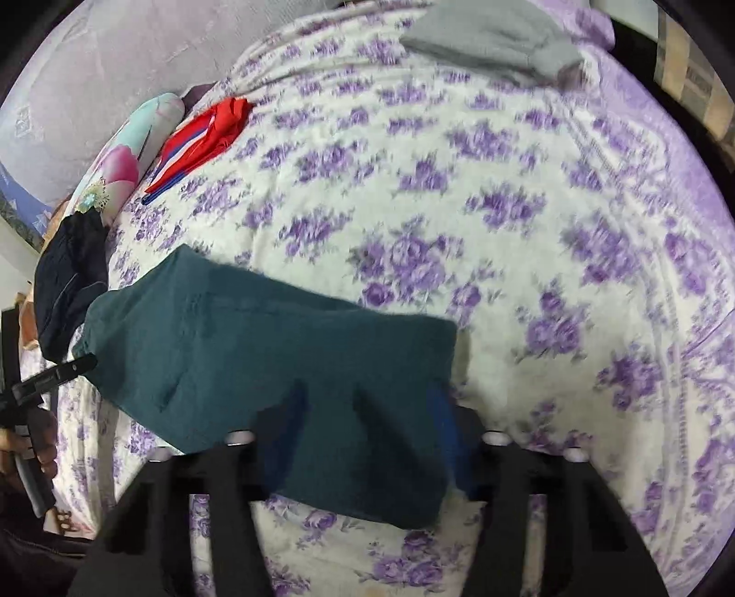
Would the surface at (528, 200) be farther from the viewpoint than the surface at (516, 127)? True or false?

false

Is the surface at (308, 250) nearer the camera than the surface at (533, 446), or is it the reverse? Use a full sentence.

Between the surface at (308, 250) and the surface at (533, 446), the one closer to the camera is the surface at (533, 446).

What distance is the surface at (540, 325) from the camera at, in cm? Use a full sentence.

The picture puts the surface at (540, 325) at a depth of 15.1 cm.

Which has more distance from the camera: the surface at (368, 333) or the surface at (360, 151)? Use a full sentence.

Between the surface at (360, 151) and the surface at (368, 333), the greater distance from the camera belongs to the surface at (360, 151).

